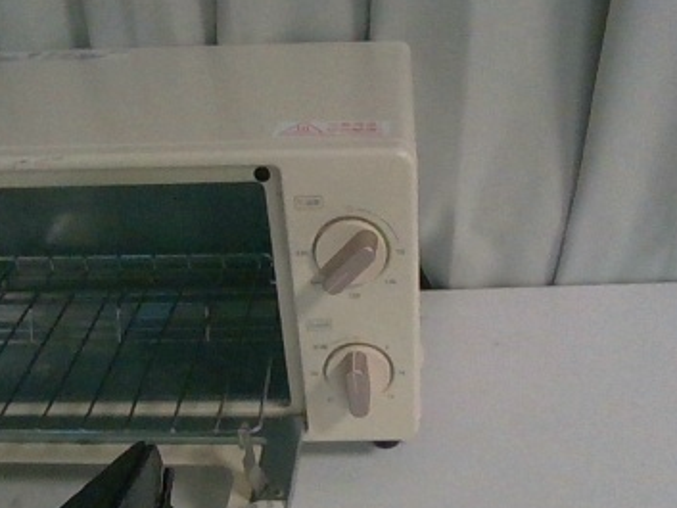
[request] Next, the distance between pixel <204, 267> and pixel <557, 91>.
(A) 0.273 meters (B) 0.185 meters (C) 0.126 meters
[reply] A
[request] Next, the distance between pixel <179, 288> and pixel <388, 315>.
(A) 0.202 meters (B) 0.407 meters
[reply] A
[request] Next, the distance between pixel <198, 311> and pixel <64, 315>.
(A) 0.091 meters (B) 0.047 meters
[reply] A
[request] Does pixel <388, 315> appear closer to the camera than pixel <64, 315> in this picture?
(A) No (B) Yes
[reply] B
